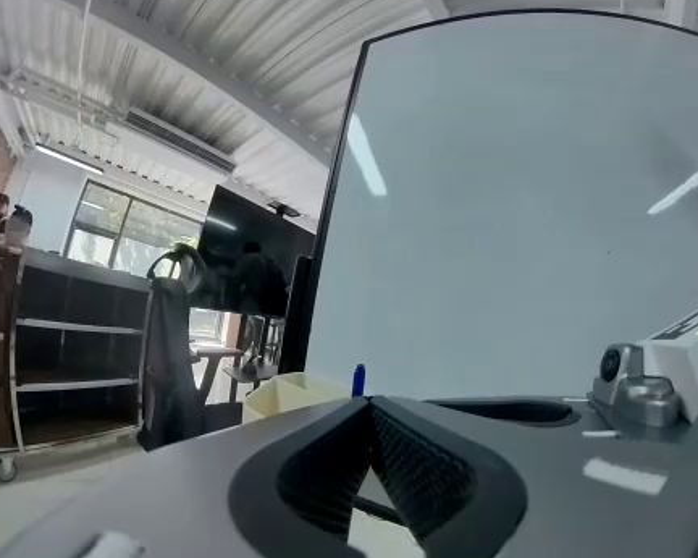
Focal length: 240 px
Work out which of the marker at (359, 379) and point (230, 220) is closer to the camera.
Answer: the marker at (359, 379)
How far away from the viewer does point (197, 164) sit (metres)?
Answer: The camera is 2.530 m from point (197, 164).
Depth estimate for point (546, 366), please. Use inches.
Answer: Estimated at 7.5 in.
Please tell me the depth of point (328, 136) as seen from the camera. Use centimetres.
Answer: Approximately 246.1 cm.
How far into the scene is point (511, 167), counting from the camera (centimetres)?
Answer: It's about 25.0 cm away.
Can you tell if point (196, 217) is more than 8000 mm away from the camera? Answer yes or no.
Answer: no
